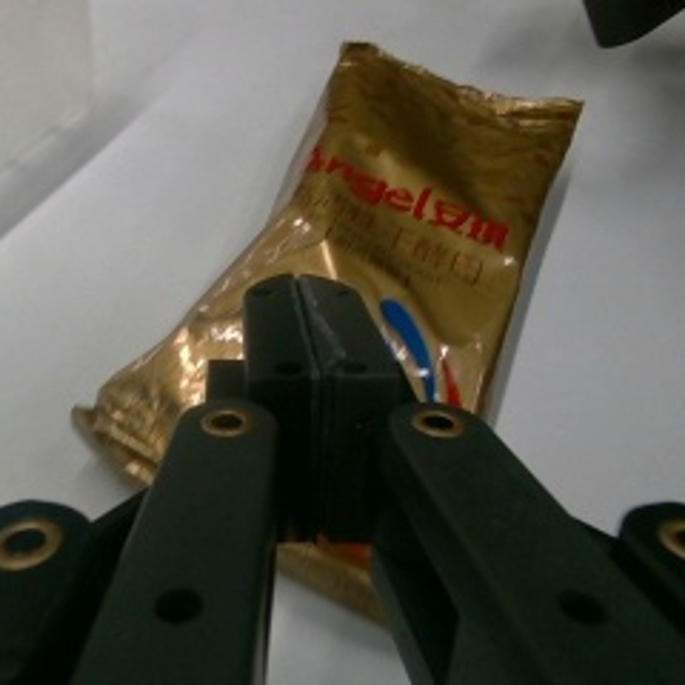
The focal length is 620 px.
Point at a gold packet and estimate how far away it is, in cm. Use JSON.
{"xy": [429, 158], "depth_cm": 18.3}
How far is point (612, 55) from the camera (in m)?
0.294
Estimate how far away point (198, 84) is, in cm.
26.6
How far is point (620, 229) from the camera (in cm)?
22.3
